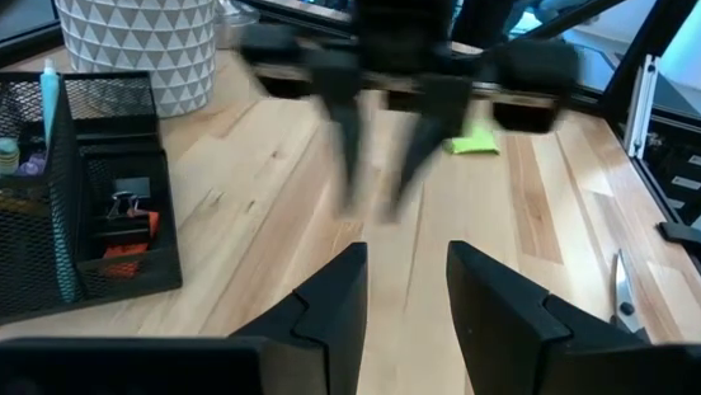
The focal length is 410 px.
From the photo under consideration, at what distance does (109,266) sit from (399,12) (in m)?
0.215

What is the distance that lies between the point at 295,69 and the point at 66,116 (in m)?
0.152

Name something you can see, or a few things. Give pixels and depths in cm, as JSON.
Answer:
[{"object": "teal pen", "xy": [51, 98], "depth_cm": 24.1}]

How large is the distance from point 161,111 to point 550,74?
1.173 feet

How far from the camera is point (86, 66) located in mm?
374

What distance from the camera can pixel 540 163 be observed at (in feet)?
1.593

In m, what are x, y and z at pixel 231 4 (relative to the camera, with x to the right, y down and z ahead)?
(-0.168, -0.275, 0.588)

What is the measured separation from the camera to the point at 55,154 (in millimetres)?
220

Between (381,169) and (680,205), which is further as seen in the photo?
(680,205)

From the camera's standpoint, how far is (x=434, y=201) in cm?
39.0

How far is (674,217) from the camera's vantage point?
0.443 m

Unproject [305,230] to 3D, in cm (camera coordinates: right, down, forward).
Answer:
(-3.5, 2.6, 33.2)

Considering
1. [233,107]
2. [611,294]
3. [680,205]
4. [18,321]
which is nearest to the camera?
[18,321]

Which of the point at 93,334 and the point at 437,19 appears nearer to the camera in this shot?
the point at 437,19

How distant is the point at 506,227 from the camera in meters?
0.377

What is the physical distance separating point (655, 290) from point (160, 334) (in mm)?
391

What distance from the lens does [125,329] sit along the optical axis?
0.805 feet

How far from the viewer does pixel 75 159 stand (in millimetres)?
272
